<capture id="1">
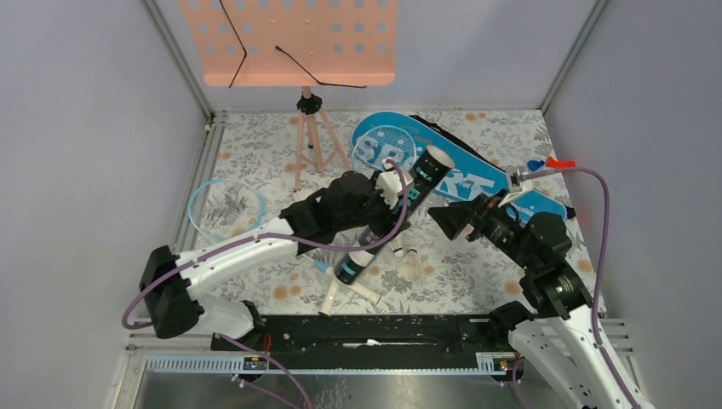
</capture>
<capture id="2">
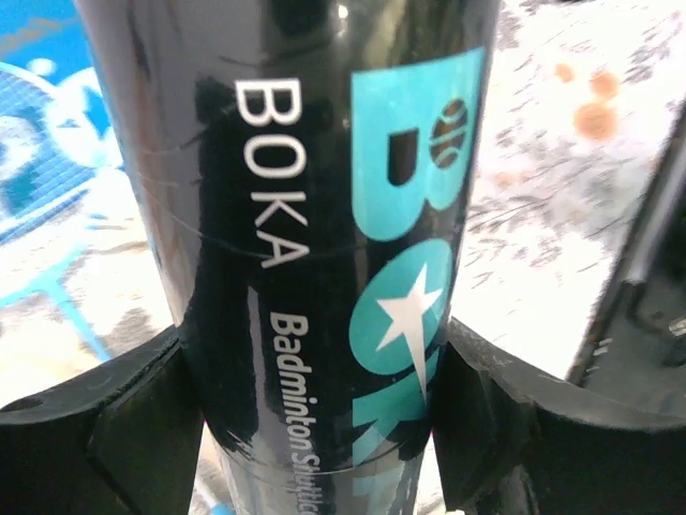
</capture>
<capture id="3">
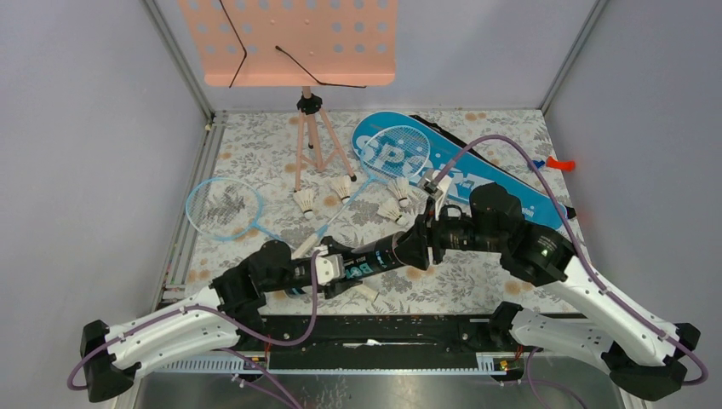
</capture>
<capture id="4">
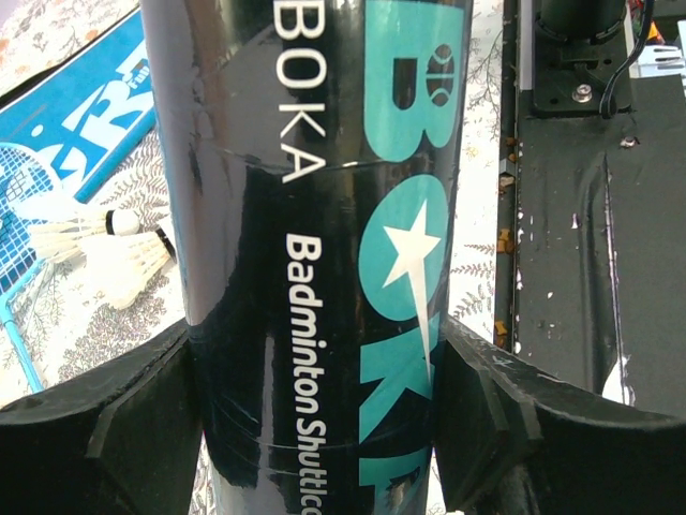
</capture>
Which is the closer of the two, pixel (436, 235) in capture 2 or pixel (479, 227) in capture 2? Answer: Pixel (436, 235) in capture 2
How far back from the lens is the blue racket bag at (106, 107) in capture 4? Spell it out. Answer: Fifty centimetres
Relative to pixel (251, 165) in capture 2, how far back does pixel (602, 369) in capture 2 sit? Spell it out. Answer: Thirty centimetres
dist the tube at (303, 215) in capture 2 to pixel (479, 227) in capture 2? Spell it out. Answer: Thirty-five centimetres
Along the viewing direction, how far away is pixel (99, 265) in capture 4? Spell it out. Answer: Thirty-six centimetres
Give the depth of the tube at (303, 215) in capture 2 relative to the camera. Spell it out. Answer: Six centimetres
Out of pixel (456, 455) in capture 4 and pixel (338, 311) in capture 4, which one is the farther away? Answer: Pixel (456, 455) in capture 4
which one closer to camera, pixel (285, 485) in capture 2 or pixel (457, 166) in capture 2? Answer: Pixel (457, 166) in capture 2
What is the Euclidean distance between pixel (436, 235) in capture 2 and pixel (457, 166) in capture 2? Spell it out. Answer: One centimetre
